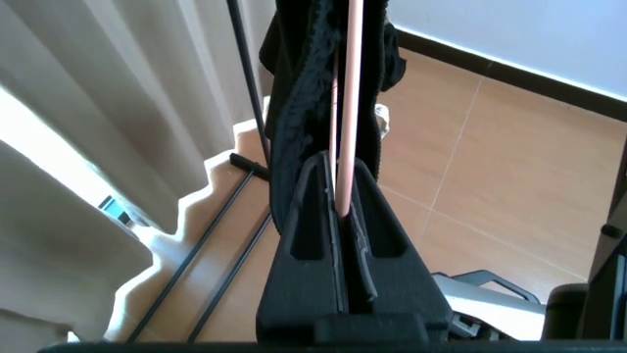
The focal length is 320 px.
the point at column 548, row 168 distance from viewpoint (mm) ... 1288
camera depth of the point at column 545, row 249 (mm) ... 1125
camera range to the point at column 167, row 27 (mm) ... 766
